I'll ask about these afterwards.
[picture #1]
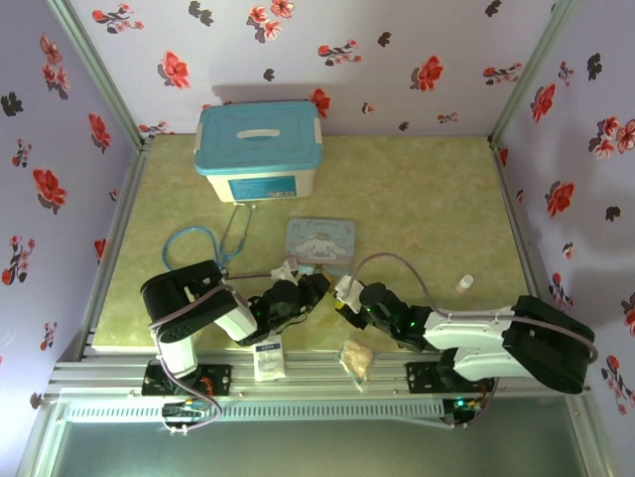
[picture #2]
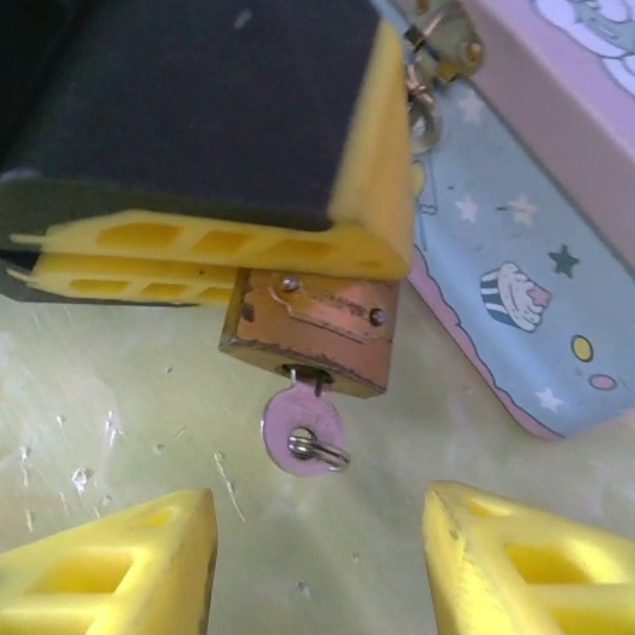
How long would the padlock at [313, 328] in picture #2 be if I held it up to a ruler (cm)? 3.0 cm.
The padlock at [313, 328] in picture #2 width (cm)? 1.9 cm.
